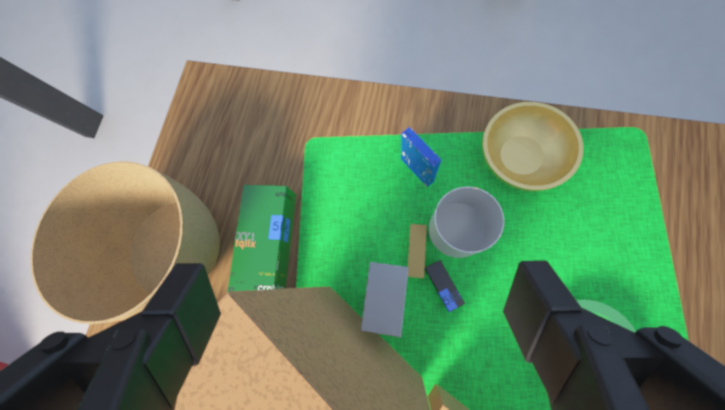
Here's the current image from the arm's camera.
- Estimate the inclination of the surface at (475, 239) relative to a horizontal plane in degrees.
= 0
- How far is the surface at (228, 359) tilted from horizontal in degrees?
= 0
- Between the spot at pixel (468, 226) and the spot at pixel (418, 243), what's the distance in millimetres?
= 67
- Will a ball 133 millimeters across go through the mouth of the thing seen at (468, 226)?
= No.
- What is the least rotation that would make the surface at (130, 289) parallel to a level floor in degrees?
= 68
